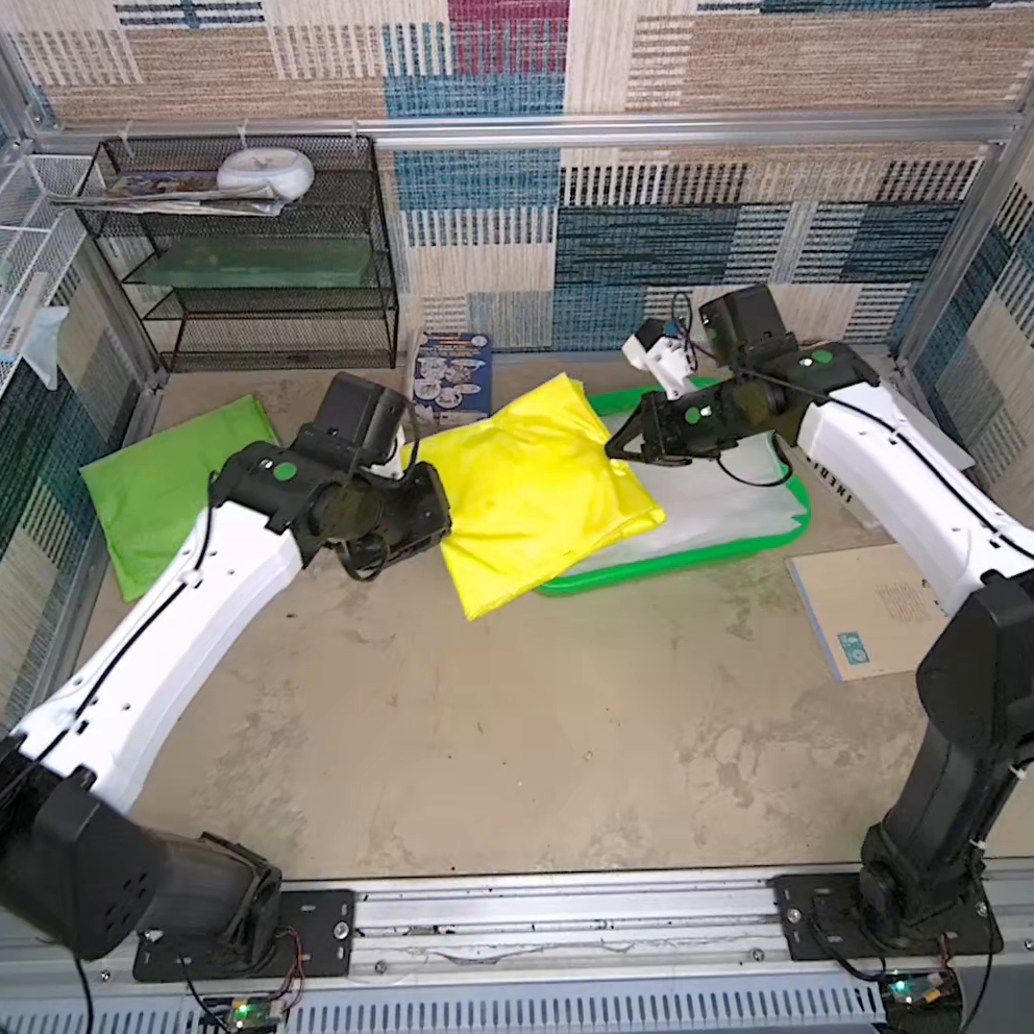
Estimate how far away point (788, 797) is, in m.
0.82
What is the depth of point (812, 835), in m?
0.81
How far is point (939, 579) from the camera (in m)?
0.52
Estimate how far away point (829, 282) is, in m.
1.18
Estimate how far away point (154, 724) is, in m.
0.44
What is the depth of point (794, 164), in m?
1.03
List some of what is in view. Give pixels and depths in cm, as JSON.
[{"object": "white bowl on rack", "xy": [286, 173], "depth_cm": 90.1}, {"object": "magazine on rack", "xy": [151, 192], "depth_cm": 93.9}, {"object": "black wire shelf rack", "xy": [248, 252], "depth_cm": 108.0}]
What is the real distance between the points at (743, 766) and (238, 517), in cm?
62.3
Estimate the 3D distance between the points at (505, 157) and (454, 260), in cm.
17.3
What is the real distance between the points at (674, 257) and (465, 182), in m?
0.33
